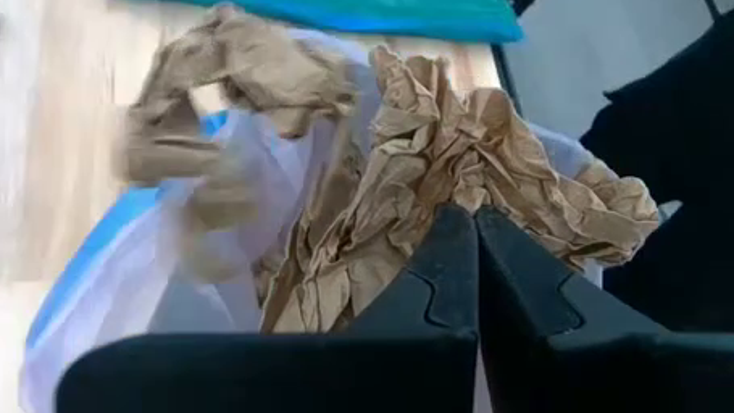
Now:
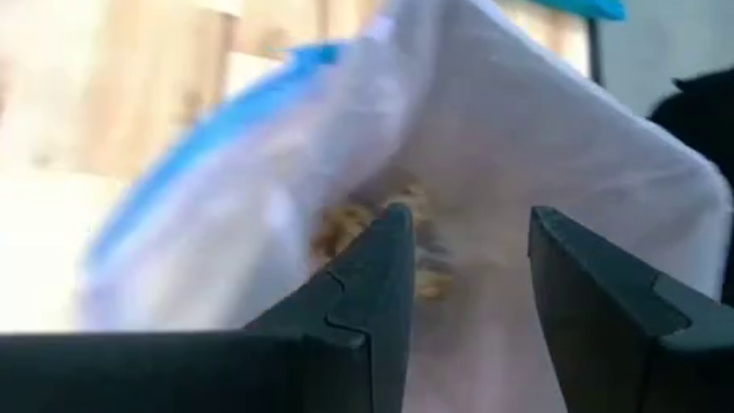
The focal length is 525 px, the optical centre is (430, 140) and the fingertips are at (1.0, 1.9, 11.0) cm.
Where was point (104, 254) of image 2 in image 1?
[37, 334]
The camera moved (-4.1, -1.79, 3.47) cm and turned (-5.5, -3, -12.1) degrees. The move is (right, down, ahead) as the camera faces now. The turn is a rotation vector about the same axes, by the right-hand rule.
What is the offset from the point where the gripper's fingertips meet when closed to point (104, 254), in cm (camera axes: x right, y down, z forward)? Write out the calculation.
Match in image 1: (37, 334)
Lens distortion: small
Corrected for the turn = (37, 334) rotated by (5.5, 3, 12.1) degrees = (62, 195)
Disparity in y = 195 - 254 = -59 px
Pixels from centre = 195 - 140 = 55 px
Depth = (focal length × move down - pixels from centre × move ahead) / disparity = (525 × (-1.79) - 55 × 3.47) / (-59) = (-939.75 - 190.85) / (-59) = -1130.6 / (-59) = 19.2 cm
Right of the camera ≈ -12.1 cm
Down from the camera ≈ 4.2 cm
From the fingertips = (right, down, depth) - fingertips = (-12.1, 4.2, 19.2) - (1.0, 1.9, 11.0) = (-13.1, 2.3, 8.2) cm
Would closing now pinch that exact spot? no
